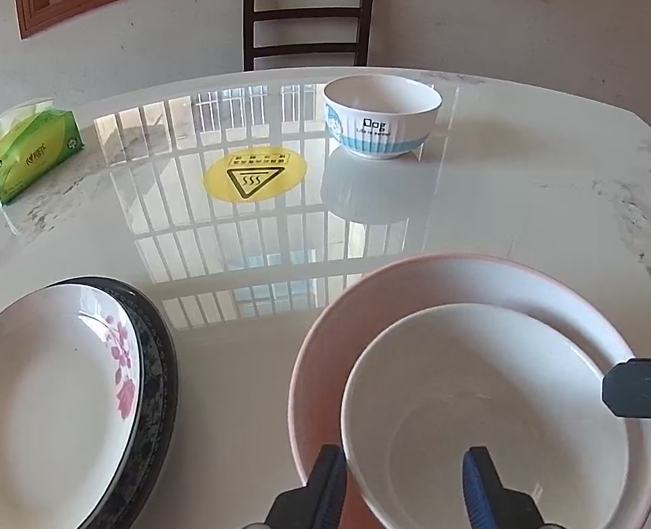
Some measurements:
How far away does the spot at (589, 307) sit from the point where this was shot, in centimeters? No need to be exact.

Maybe 16 cm.

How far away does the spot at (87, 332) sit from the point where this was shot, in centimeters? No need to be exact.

Maybe 23 cm.

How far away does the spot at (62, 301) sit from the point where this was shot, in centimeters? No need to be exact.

Maybe 23 cm.

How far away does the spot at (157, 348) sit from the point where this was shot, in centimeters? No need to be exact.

Maybe 21 cm.

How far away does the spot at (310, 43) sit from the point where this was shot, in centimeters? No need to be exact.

Maybe 108 cm.

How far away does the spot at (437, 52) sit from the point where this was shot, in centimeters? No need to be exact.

Maybe 113 cm.

